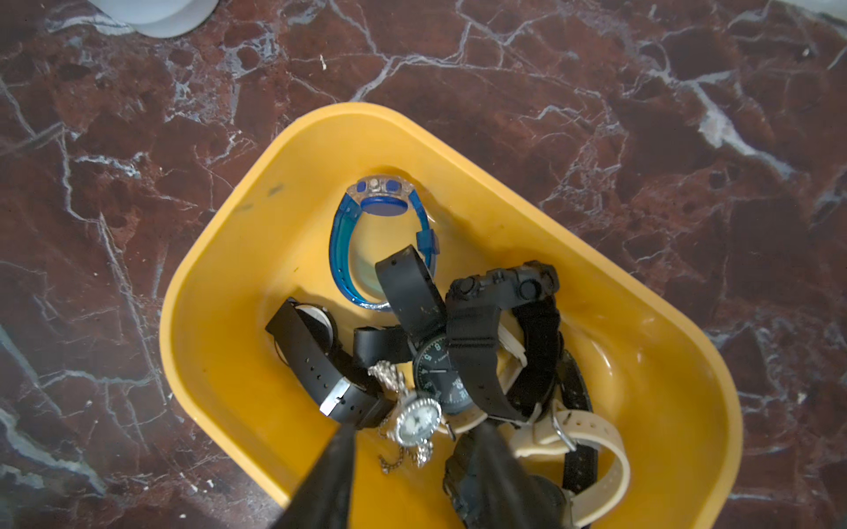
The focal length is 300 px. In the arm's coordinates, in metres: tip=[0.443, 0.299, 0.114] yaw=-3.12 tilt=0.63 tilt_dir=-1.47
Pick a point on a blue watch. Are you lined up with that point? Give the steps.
Blue watch: at (380, 195)
Where the gripper would land, going straight down: (420, 397)
Gap right in the picture ~ -0.024 m
Gap up in the picture ~ 0.101 m
Picture right, in the arm's axes = (cos(yaw), sin(yaw)) = (cos(-3.12), sin(-3.12)) = (-1.000, -0.022)
Picture up, in the arm's axes = (-sin(yaw), cos(yaw)) = (0.022, -1.000)
Move = gap right * picture right + gap up * picture up = -0.024 * (-1.000, -0.022) + 0.101 * (0.022, -1.000) = (0.026, -0.100) m
New position = tip + move = (0.443, 0.299) + (0.026, -0.100) = (0.469, 0.199) m
Distance to move = sqrt(0.026**2 + (-0.100)**2) = 0.103 m
Lined up (within 0.02 m)? 0.103 >= 0.02, so no
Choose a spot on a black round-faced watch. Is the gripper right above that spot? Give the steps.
Black round-faced watch: at (413, 296)
Where the gripper would land, going straight down: (420, 397)
Gap right in the picture ~ -0.004 m
Gap up in the picture ~ 0.045 m
Picture right, in the arm's axes = (cos(yaw), sin(yaw)) = (cos(-3.12), sin(-3.12)) = (-1.000, -0.022)
Picture up, in the arm's axes = (-sin(yaw), cos(yaw)) = (0.022, -1.000)
Move = gap right * picture right + gap up * picture up = -0.004 * (-1.000, -0.022) + 0.045 * (0.022, -1.000) = (0.005, -0.045) m
New position = tip + move = (0.443, 0.299) + (0.005, -0.045) = (0.448, 0.254) m
Distance to move = sqrt(0.005**2 + (-0.045)**2) = 0.045 m
Lined up (within 0.02 m)? 0.045 >= 0.02, so no
